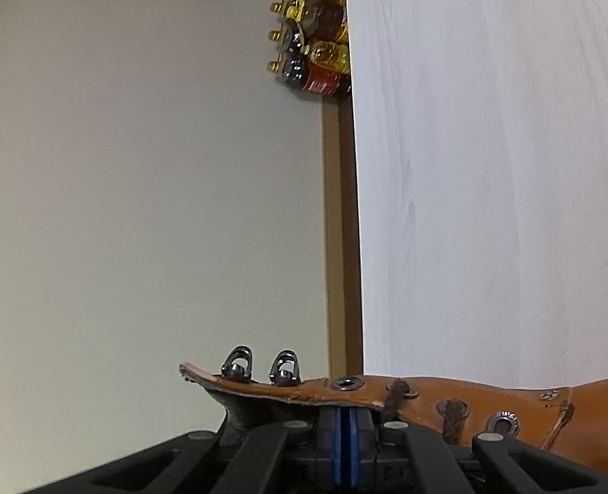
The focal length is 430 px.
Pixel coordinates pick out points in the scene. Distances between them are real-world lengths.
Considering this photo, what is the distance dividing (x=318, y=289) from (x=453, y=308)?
1353 mm

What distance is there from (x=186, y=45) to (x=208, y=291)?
102.1 centimetres

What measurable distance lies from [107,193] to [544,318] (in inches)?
58.12

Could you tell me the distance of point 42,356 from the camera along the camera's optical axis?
4.125 feet

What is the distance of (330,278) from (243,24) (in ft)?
3.928

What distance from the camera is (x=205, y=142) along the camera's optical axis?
162.8cm

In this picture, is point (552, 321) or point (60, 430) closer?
point (552, 321)

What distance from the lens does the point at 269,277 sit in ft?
5.462

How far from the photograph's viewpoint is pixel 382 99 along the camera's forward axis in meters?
0.515

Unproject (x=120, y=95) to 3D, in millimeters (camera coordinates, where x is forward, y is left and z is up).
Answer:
(1504, 708, 599)

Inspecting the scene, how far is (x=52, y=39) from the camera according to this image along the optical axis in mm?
1399

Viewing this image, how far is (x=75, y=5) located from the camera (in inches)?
56.98

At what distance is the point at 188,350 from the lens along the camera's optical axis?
1.479 m

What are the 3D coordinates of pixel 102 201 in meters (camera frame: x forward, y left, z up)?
(1.434, 0.716, 0.179)

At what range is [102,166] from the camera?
1.449 metres

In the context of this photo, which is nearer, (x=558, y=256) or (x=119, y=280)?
(x=558, y=256)

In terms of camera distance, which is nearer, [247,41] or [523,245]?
[523,245]
